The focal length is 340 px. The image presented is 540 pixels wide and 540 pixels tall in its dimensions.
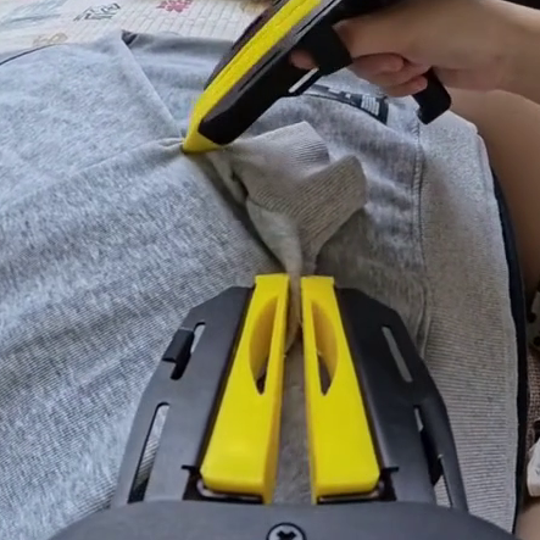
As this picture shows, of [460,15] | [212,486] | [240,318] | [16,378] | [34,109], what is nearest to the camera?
[212,486]

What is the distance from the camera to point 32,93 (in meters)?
0.251

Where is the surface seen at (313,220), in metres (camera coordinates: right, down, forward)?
(0.025, -0.028, 0.191)

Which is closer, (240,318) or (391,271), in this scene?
(240,318)

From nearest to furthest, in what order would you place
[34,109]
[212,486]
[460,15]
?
[212,486] < [460,15] < [34,109]

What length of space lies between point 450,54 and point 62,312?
0.251 metres

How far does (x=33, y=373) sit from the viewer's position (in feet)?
0.509

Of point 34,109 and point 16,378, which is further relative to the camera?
point 34,109

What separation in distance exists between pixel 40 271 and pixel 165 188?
0.303ft

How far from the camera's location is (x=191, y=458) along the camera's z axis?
64mm

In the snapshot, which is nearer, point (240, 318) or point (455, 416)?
point (240, 318)

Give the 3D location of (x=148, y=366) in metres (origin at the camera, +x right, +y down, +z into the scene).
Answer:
(-0.062, 0.048, 0.164)

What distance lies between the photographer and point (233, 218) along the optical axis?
7.86 inches

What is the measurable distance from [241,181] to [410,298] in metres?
0.120

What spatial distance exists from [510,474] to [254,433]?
7.19 inches

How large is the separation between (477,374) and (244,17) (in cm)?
45.2

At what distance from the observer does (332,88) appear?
27.3cm

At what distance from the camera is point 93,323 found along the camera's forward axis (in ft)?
0.565

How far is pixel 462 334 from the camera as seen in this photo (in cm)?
18.1

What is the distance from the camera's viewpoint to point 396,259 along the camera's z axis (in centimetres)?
20.1

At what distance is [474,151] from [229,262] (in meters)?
0.228

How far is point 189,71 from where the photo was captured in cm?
27.4

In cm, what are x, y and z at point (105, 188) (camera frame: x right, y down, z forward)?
(-10.8, -5.3, 20.7)
